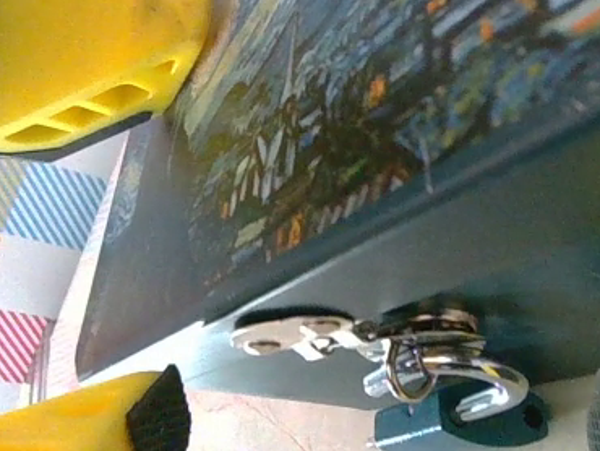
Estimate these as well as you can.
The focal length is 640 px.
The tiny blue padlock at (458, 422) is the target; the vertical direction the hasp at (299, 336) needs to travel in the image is down.
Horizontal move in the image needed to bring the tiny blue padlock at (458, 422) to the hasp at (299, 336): left.
